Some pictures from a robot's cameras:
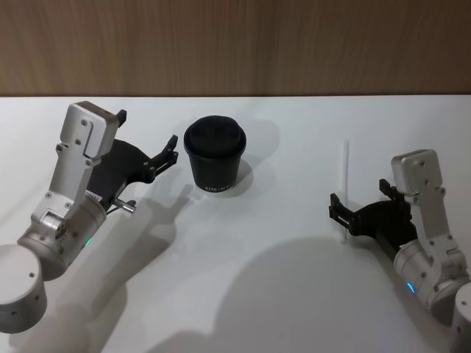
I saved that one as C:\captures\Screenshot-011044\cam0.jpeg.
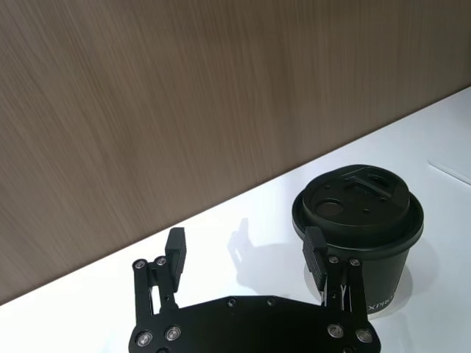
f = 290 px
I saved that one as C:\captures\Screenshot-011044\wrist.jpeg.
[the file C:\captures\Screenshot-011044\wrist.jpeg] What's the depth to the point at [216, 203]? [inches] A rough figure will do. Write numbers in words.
sixteen inches
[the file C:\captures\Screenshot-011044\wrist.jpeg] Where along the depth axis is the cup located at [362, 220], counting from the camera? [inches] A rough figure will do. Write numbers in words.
seven inches
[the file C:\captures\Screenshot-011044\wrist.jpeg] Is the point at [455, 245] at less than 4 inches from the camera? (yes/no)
no
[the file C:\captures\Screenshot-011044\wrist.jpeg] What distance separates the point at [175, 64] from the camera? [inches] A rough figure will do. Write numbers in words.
thirteen inches
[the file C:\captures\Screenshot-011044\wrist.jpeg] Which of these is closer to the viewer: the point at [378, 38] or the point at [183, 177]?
the point at [183, 177]
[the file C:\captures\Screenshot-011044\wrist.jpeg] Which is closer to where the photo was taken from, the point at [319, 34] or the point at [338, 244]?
the point at [338, 244]
